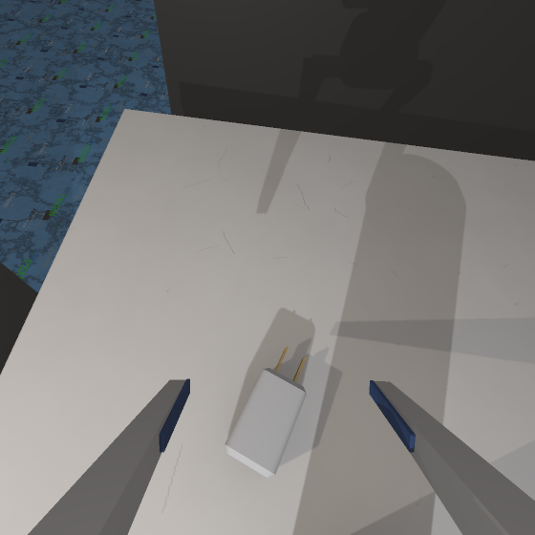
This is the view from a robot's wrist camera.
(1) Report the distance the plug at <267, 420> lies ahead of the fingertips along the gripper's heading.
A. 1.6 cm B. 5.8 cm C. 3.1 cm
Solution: C
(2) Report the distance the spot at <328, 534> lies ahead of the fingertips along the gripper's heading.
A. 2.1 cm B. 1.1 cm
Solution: A
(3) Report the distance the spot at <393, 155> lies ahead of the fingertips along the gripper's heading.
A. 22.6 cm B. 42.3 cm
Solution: A
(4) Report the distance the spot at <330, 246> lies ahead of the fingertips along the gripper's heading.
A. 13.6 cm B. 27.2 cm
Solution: A
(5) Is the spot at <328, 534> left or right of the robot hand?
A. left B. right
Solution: B
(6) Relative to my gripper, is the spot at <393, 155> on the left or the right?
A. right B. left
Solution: A
